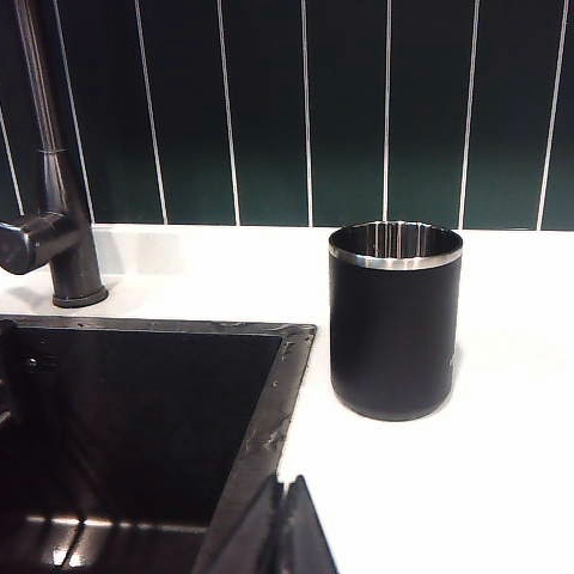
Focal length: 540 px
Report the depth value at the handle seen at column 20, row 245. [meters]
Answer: 0.436m
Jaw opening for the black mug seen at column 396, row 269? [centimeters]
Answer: 7.9cm
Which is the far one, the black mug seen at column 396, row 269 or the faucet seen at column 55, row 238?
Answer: the faucet
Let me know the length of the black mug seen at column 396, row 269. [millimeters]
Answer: 134mm
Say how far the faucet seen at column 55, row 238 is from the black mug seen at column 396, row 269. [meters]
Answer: 0.324m
